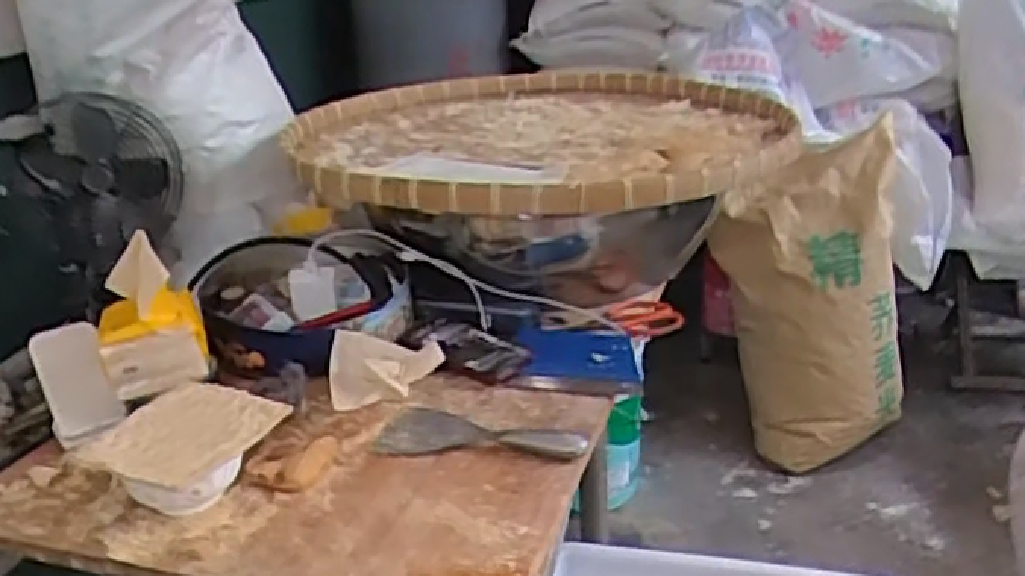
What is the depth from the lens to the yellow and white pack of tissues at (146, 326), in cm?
104.0
